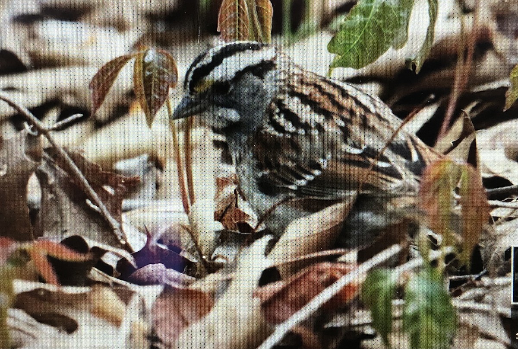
range to the reddish brown leaf located at (304, 291)	9.2 inches
range to the bird	9.9 inches
range to the stem located at (178, 159)	10.1 inches
range to the spot at (63, 205)	10.3 inches
